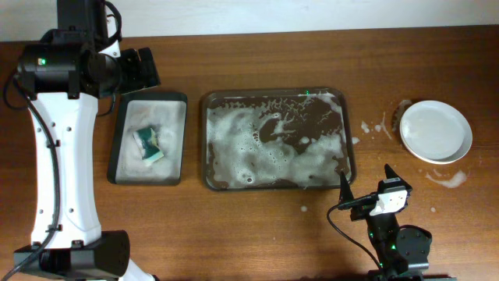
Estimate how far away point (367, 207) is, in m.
0.695
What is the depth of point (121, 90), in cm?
59.8
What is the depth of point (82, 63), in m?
0.421
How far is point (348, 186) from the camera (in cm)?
72.8
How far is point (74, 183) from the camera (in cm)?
41.2
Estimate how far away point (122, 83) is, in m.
0.583
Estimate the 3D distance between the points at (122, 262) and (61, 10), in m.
0.344
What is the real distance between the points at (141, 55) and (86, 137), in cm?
23.3
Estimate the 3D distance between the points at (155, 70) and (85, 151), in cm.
22.8
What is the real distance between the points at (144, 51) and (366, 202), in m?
0.501
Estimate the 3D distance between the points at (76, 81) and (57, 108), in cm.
3.8
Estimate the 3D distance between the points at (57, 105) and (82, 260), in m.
0.179
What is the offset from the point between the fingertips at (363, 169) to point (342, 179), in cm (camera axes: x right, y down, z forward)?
-5.1, 1.8, -2.0
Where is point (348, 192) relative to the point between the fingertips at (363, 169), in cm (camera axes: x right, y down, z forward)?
-4.8, 4.1, -5.2
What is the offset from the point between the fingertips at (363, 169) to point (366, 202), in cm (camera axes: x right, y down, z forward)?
-1.8, 5.9, -6.9
